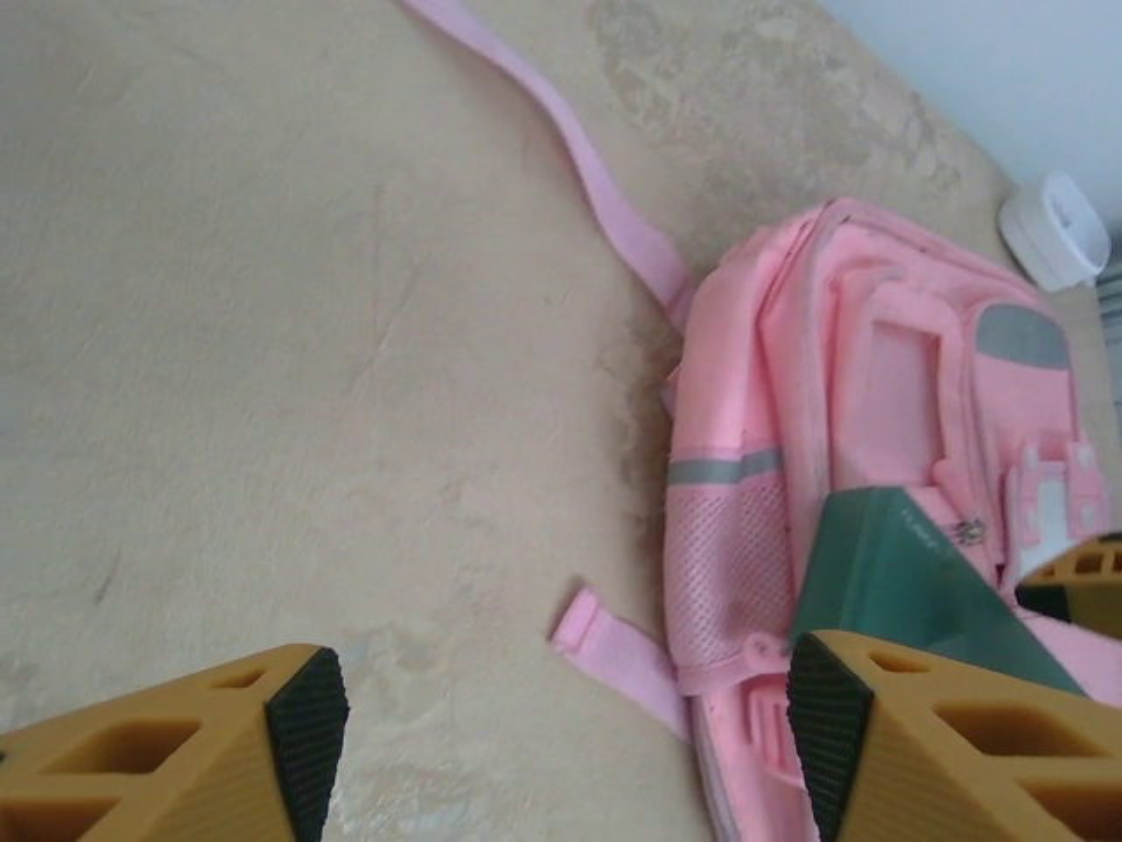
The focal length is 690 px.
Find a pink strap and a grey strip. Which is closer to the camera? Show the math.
Pink strap: pixel (605, 648), depth ≈ 26.9 cm
Grey strip: pixel (1019, 334), depth ≈ 38.4 cm
Depths: 26.9 < 38.4
Answer: pink strap
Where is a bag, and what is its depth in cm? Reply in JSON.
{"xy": [859, 351], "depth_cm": 28.2}
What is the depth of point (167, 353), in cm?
20.2
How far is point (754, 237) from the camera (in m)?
0.299
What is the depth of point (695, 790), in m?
0.282
